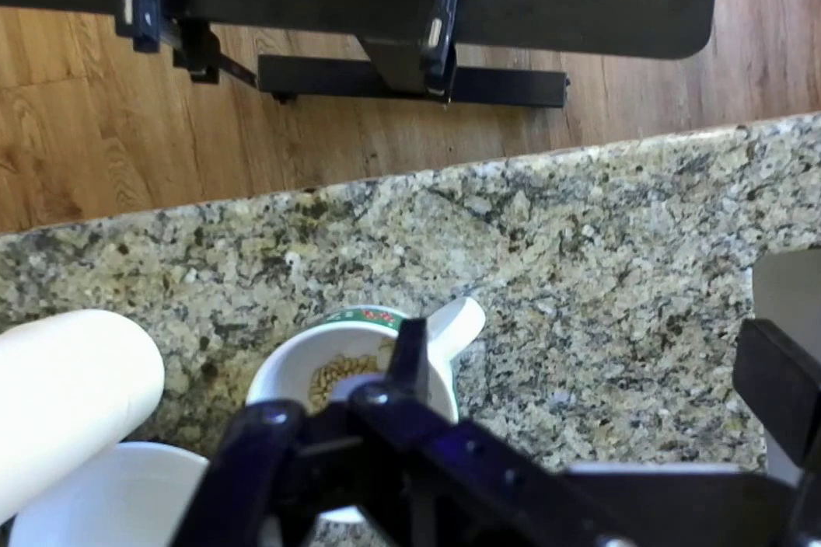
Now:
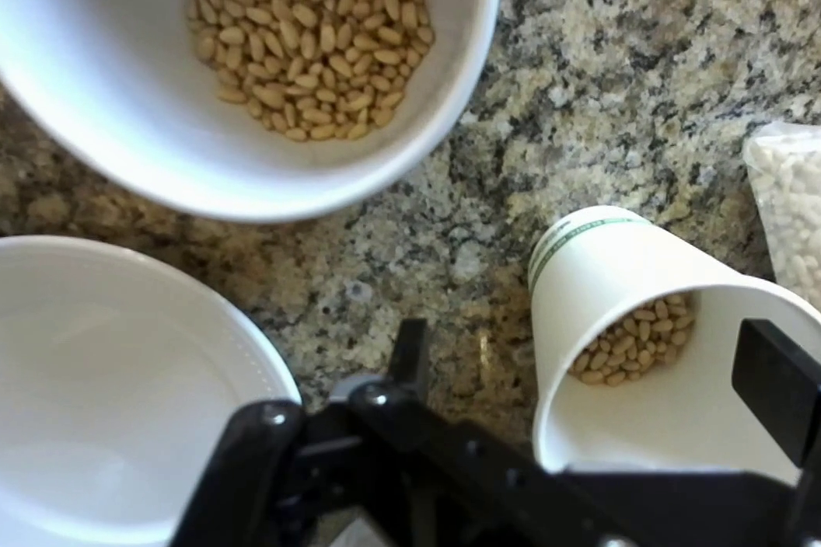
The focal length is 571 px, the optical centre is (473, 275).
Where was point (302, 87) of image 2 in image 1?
hidden
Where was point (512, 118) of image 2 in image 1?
hidden
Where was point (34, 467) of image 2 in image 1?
out of view
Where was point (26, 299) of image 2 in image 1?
[140, 476]
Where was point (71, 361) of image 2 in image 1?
[142, 518]
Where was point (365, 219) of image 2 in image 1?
hidden
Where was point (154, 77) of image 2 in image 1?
hidden
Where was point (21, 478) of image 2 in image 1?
out of view
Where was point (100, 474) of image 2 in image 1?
out of view
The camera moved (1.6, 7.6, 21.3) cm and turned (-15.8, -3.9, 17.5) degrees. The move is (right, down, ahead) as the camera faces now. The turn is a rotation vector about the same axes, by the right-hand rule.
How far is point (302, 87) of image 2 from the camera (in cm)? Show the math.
In image 1: hidden, so can't triangulate
Depth ≈ 19.7 cm
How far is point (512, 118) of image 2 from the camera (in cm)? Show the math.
In image 1: hidden, so can't triangulate
Depth ≈ 22.8 cm
